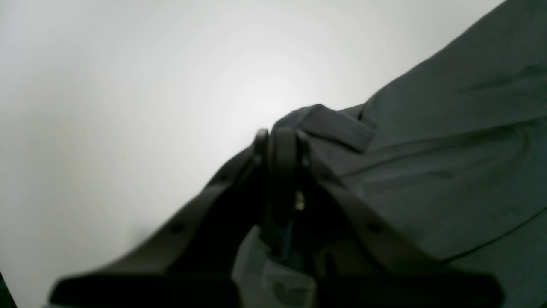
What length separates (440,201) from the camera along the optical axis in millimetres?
168

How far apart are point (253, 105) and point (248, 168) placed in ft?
0.335

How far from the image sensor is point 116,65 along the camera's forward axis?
0.597 feet

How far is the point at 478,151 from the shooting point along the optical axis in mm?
172

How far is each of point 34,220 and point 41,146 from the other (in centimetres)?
6.2

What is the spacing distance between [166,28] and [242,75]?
0.069 metres

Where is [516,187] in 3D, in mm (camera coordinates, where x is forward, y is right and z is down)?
(172, 180, 23)

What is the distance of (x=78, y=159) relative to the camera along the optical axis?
185 millimetres

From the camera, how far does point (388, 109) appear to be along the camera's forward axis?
0.553ft

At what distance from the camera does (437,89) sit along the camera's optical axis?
0.171 m

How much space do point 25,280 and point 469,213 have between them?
0.361 meters

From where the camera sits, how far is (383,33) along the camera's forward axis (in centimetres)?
18.4

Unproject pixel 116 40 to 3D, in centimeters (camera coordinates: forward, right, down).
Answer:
(18.1, -12.7, -9.1)

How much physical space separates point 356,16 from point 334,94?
2.48 inches

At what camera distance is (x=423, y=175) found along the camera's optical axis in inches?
6.61

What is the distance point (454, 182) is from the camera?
0.556 ft

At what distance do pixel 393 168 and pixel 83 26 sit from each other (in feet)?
0.854

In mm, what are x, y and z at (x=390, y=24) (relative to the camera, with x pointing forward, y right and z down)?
(184, 89, -105)
